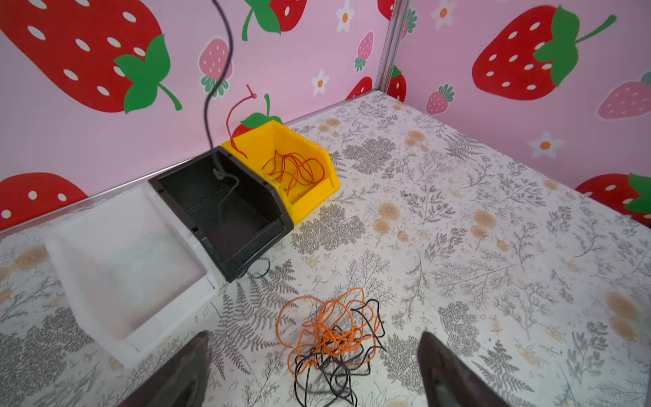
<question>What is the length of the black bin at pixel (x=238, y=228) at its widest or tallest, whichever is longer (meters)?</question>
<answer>0.183</answer>
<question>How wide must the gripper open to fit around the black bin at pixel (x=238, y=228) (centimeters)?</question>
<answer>11.7</answer>
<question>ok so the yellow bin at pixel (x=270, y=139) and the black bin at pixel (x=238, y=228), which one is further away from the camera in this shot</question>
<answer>yellow bin</answer>
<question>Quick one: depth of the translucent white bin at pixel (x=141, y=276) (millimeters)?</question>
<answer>322</answer>
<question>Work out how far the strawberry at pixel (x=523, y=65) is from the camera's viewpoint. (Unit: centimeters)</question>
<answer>51.7</answer>
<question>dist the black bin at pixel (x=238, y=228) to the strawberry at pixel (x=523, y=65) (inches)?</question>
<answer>27.7</answer>
